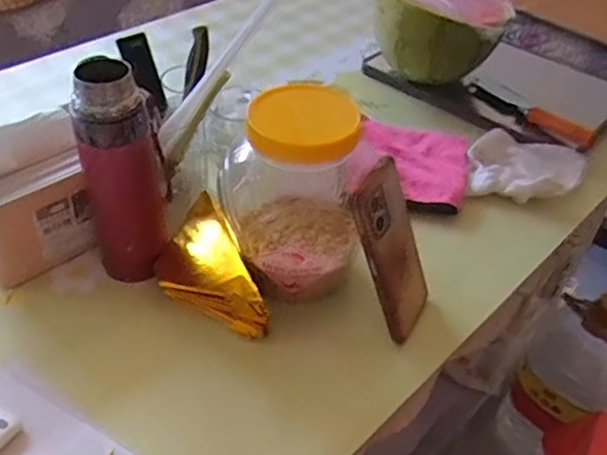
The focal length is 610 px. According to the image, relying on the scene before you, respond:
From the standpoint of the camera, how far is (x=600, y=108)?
104.2 centimetres

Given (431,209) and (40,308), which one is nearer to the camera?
(40,308)

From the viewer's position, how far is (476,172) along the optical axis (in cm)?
74.5

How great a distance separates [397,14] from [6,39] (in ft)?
3.05

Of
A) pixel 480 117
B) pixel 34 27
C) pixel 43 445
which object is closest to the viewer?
pixel 43 445

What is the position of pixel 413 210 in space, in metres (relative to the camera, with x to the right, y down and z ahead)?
(0.127, -0.019, 0.702)

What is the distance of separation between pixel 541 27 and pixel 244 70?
668mm

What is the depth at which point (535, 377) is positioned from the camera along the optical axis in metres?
0.91

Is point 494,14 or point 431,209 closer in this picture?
point 431,209

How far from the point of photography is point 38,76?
894mm

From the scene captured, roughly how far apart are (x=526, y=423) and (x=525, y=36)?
800mm

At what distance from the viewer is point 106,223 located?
0.58 meters

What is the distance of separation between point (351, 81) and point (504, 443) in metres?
0.66

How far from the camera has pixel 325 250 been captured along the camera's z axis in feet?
1.96

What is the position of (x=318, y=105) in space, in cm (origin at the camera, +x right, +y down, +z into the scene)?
(1.3, -10.3, 51.5)

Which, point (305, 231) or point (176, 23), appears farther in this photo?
point (176, 23)

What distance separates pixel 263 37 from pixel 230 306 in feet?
1.78

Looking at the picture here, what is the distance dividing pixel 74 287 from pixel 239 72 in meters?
0.50

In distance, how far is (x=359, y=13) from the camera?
1.14 metres

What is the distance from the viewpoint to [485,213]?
702 millimetres

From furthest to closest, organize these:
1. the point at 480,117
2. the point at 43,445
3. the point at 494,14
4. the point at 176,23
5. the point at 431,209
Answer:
the point at 176,23
the point at 480,117
the point at 494,14
the point at 431,209
the point at 43,445

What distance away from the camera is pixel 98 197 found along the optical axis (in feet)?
1.83

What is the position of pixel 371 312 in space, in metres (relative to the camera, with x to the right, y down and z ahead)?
(0.068, 0.085, 0.607)
